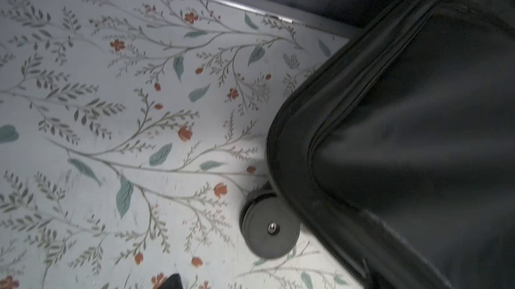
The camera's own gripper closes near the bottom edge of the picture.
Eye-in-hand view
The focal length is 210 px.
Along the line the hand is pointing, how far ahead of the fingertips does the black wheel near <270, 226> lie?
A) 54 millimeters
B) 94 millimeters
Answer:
B
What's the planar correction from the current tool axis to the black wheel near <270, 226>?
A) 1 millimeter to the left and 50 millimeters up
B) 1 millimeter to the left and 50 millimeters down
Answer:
B
